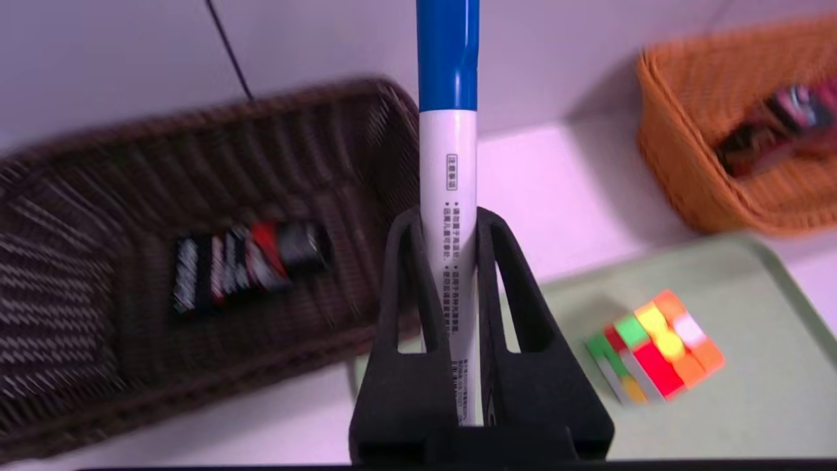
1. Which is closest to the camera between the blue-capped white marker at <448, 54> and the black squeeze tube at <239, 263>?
the blue-capped white marker
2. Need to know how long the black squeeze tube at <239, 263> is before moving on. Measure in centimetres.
12.6 cm
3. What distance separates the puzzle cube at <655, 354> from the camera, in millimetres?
283 mm
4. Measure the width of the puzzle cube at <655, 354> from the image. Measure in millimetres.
74 mm
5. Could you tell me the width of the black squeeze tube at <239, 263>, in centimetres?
5.8 cm
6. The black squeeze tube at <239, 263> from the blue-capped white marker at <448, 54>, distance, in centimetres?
25.9 cm
